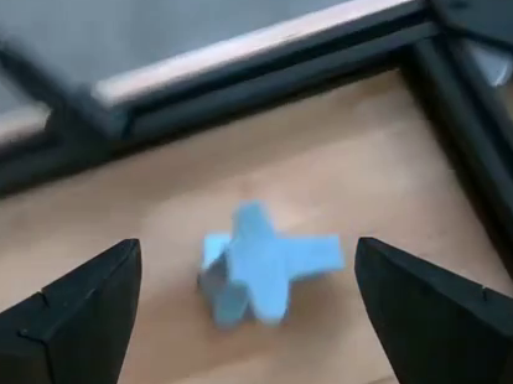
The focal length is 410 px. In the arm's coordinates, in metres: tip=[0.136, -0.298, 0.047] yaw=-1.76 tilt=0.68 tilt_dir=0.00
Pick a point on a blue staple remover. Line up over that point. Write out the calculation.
Blue staple remover: pixel (262, 270)
Spot straight below the gripper: (259, 258)
Gap right in the picture ≈ 0.001 m
Gap up in the picture ≈ -0.003 m
Picture right, in the arm's axes = (cos(yaw), sin(yaw)) = (cos(-1.76), sin(-1.76)) = (-0.188, -0.982)
Picture up, in the arm's axes = (-sin(yaw), cos(yaw)) = (0.982, -0.188)
Move = gap right * picture right + gap up * picture up = 0.001 * (-0.188, -0.982) + (-0.003) * (0.982, -0.188) = (-0.003, 0.000) m
Target = tip + move = (0.136, -0.298) + (-0.003, 0.000) = (0.133, -0.298) m
Length of the move = sqrt((-0.003)^2 + 0.000^2) = 0.003 m
Already lined up (within 0.02 m)? 0.003 < 0.02, so yes
